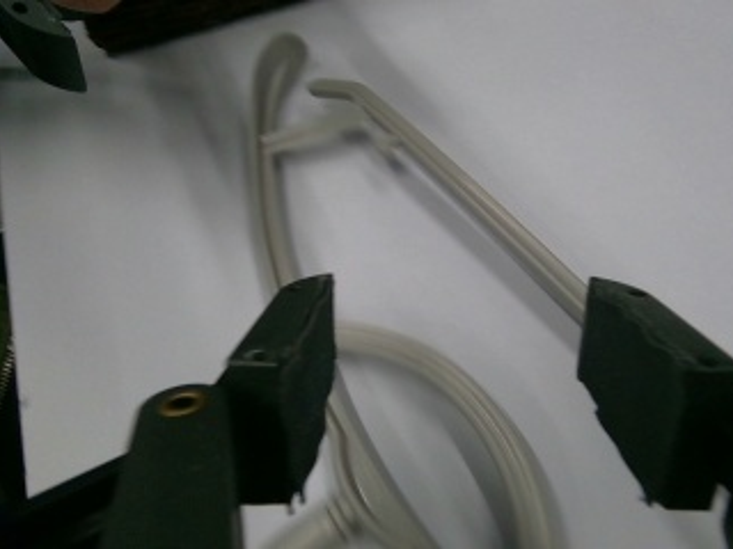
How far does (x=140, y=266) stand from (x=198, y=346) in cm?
5.1

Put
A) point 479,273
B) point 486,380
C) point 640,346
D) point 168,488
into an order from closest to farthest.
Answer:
point 168,488 → point 640,346 → point 486,380 → point 479,273

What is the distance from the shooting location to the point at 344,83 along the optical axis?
0.889ft

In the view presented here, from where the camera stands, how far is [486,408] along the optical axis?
0.164m

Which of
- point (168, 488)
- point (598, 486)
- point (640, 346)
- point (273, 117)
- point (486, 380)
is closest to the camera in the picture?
point (168, 488)

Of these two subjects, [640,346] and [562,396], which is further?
[562,396]

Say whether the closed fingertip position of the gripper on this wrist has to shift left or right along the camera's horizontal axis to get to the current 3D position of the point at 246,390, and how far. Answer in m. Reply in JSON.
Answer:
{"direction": "left", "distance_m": 0.035}

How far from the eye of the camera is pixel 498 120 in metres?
0.245

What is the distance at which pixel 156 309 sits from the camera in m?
0.206

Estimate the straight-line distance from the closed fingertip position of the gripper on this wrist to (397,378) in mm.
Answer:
71

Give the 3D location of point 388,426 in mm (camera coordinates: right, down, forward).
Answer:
(8, 51, 166)

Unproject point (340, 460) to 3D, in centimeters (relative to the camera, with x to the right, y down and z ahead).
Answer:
(-0.8, 6.0, 16.1)

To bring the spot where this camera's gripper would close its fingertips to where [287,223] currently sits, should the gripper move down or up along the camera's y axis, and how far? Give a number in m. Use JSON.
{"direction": "up", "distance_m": 0.029}

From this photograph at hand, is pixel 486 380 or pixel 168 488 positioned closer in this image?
pixel 168 488

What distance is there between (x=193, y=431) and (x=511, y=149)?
0.208 m

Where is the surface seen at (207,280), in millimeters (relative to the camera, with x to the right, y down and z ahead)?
(-65, 2, 211)

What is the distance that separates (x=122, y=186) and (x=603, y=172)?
22.7 cm

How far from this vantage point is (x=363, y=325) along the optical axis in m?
0.189

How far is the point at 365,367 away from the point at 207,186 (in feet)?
0.404

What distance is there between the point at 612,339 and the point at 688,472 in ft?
0.079

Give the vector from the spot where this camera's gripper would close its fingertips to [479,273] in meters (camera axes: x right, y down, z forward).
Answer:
(0.027, -0.007, 0.085)

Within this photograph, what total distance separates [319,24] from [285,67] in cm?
4.7

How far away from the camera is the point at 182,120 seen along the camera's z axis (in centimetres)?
27.3

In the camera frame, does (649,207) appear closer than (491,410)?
No

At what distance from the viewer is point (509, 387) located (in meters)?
0.168

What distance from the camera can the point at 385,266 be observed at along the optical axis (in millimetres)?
203

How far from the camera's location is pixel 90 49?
322 mm
